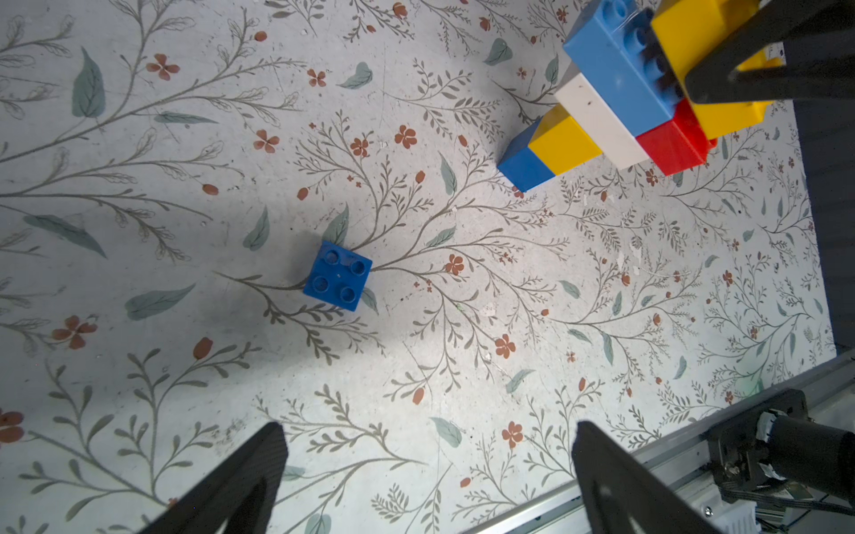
Suppose a detector swapped the horizontal pixel positions of the light blue block near (616, 106) and the loose blue brick near (338, 275), with x growing rightward. Would the x-value it gives the light blue block near (616, 106) be too large or too small? too small
To move the view from the loose blue brick near (338, 275) over to the light blue block near (616, 106), should the frame pan right or left? right
If this photo were turned upside down, which would then appear higher in it: the loose blue brick near (338, 275) or the light blue block near (616, 106)? the loose blue brick
